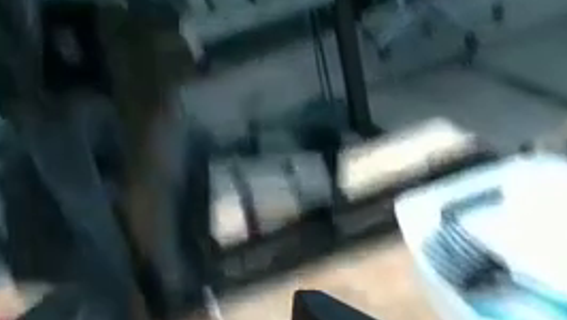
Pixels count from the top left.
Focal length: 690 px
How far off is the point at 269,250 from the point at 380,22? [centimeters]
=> 317.0
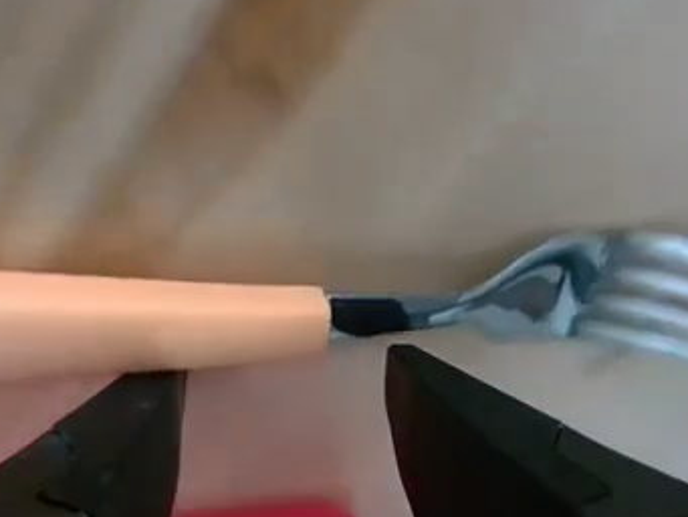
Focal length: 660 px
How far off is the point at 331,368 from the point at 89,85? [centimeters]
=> 6.6
